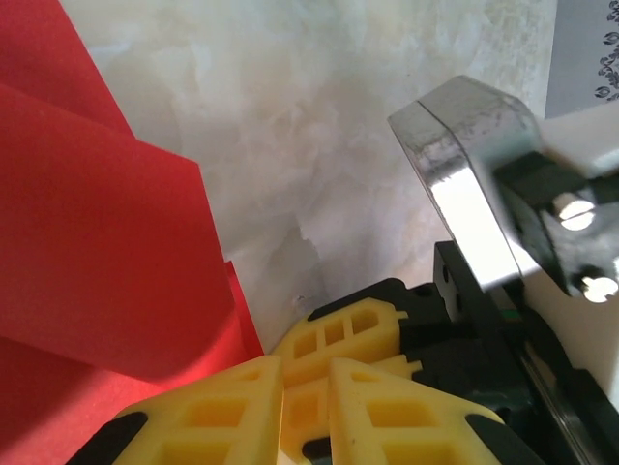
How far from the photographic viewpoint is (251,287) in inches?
5.10

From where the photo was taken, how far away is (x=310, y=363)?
123mm

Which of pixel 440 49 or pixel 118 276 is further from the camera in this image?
pixel 440 49

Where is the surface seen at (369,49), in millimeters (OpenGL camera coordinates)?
(28, 77, -158)

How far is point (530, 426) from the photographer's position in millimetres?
92

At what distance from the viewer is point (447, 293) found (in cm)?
12.7

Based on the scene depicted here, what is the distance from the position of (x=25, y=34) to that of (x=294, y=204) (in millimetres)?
88

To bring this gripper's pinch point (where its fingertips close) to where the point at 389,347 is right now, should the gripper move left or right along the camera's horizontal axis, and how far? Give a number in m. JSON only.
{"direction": "right", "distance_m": 0.026}

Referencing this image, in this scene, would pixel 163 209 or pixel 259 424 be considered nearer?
pixel 259 424

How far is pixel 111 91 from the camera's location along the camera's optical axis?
0.281 ft

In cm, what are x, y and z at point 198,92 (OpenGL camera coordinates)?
(-2.8, 3.9, -10.2)

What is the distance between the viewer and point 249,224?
0.124m

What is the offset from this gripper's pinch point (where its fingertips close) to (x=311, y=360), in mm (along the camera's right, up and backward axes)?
(2, -6, -30)

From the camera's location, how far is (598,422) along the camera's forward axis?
0.080m

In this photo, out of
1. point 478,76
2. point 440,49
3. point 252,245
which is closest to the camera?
point 252,245

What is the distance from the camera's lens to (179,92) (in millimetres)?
98

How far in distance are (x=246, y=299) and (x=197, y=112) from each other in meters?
0.061

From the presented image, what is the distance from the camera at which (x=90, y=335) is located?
86 millimetres

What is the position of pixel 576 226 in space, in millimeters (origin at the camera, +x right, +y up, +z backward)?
(44, 2, -60)

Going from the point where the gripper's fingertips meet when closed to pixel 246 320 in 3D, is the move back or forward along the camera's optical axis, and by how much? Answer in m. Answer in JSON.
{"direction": "forward", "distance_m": 0.033}

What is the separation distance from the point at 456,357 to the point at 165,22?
11.3 cm

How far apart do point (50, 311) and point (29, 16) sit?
0.188 feet

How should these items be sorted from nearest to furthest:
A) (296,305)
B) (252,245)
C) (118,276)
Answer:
1. (118,276)
2. (252,245)
3. (296,305)

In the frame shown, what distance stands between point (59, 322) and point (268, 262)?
0.067 meters

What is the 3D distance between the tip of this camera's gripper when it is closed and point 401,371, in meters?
0.028

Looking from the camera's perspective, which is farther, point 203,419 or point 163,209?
point 163,209

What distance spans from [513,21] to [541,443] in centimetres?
31.9
